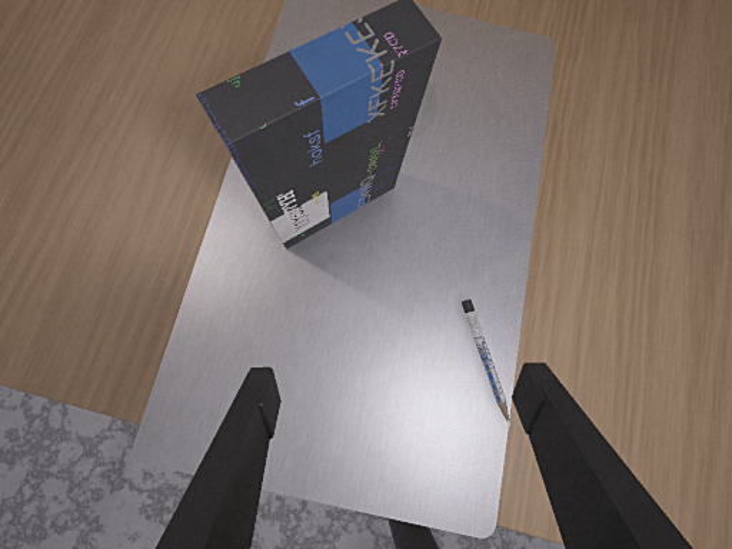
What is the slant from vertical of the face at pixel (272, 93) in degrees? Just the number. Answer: 90
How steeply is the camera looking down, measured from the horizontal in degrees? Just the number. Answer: 78
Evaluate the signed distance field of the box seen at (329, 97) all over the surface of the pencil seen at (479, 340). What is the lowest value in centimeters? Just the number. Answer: 14.5
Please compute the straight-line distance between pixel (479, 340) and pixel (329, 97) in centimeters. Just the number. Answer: 26.7
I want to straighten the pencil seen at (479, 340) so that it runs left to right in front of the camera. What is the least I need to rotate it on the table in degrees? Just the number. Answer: 74
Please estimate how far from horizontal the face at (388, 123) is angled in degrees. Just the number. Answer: 90
